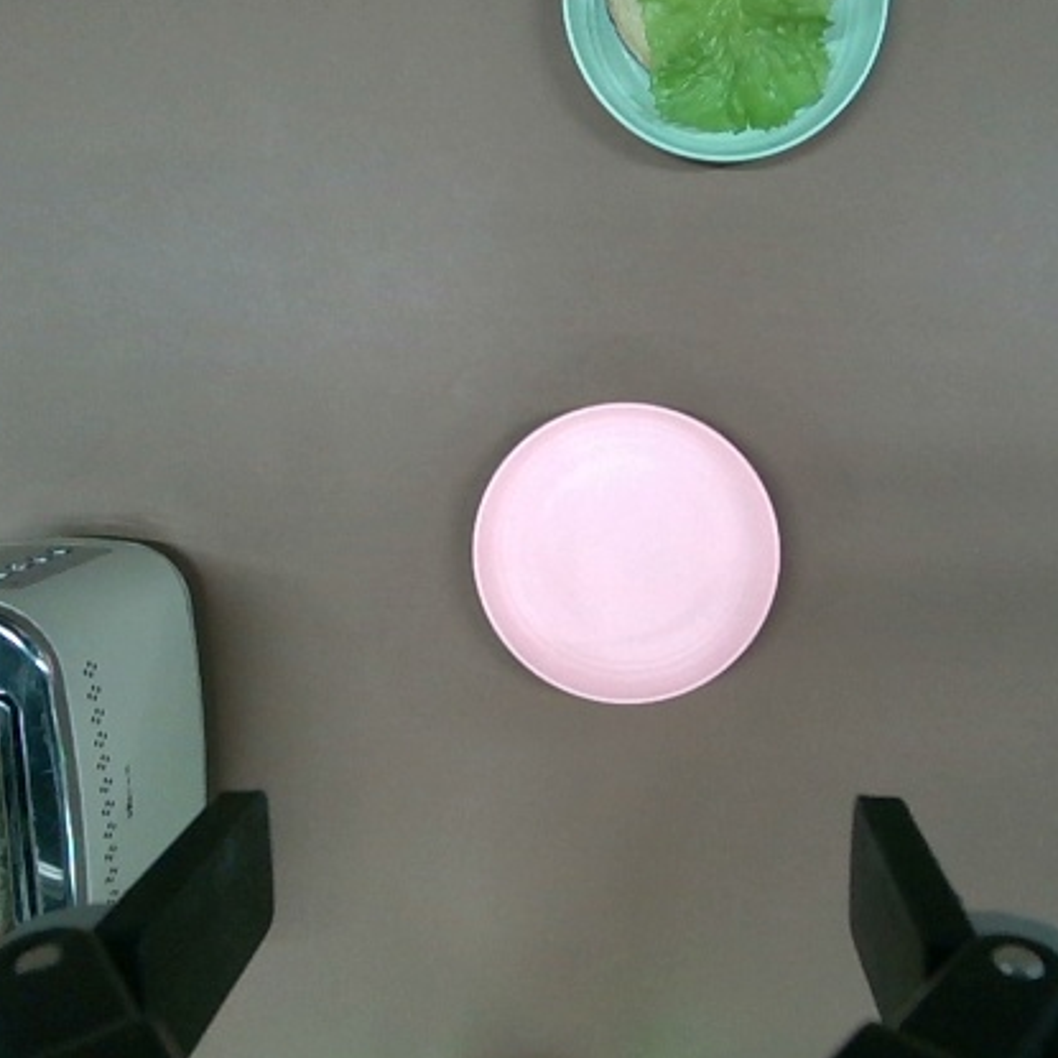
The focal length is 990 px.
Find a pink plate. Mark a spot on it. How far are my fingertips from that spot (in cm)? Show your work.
Where the fingertips would meet: at (560, 856), depth ≈ 16.4 cm
Pink plate: at (628, 529), depth ≈ 66.3 cm
Forward = object depth − fingertip depth = 66.3 − 16.4 = 49.9 cm
Right of the fingertips ≈ 1.4 cm
Down from the fingertips ≈ -3.1 cm
Total distance = √(forward² + right² + down²) = √(49.9² + 1.4² + (-3.1)²) = 50.0 cm
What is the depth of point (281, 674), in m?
0.681
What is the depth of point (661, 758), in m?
0.693
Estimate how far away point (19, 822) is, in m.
0.511
